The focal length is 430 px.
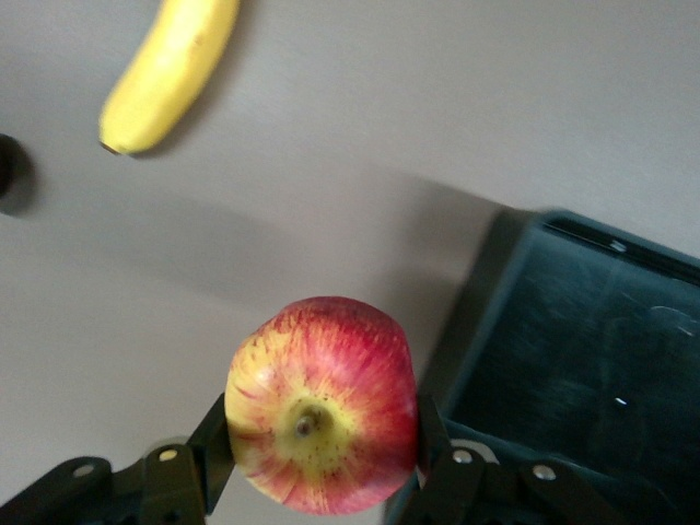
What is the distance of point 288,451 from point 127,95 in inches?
10.05

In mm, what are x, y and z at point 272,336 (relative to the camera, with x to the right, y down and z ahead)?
(-26, 22, 136)

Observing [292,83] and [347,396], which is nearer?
[347,396]

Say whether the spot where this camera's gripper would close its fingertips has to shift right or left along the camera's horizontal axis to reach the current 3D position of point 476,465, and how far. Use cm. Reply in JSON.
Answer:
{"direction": "right", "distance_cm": 4.2}

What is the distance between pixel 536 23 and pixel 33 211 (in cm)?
39.8

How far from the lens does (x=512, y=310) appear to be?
1.043 ft

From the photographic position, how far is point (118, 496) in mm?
103

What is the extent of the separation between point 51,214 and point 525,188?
366 mm

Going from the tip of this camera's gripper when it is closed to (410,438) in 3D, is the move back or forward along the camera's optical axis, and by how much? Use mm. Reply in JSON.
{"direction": "back", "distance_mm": 31}

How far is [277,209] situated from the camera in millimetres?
318

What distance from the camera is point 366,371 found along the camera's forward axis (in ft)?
0.426

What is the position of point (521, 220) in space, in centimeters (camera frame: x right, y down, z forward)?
(8.9, -2.5, 22.6)

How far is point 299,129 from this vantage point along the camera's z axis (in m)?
0.302

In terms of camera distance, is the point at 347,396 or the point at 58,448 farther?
the point at 58,448

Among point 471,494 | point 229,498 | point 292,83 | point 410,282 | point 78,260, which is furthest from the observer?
point 229,498

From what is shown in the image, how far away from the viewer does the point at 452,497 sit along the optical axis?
92 millimetres

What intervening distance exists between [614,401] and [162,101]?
1.297 ft

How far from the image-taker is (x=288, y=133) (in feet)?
0.997

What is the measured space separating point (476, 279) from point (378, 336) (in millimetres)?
162

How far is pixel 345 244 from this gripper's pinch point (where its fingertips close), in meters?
0.175

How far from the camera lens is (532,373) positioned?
1.080 ft

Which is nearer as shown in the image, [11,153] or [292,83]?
[292,83]

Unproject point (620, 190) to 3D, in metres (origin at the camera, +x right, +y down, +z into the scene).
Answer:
(0.185, -0.053, 0.291)

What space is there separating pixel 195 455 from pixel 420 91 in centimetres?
25.8

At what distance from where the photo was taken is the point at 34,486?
3.90 inches

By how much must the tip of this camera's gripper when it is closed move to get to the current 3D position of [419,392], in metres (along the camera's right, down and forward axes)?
(0.061, 0.034, 0.162)

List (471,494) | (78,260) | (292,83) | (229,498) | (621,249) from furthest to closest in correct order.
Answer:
(229,498), (78,260), (292,83), (621,249), (471,494)
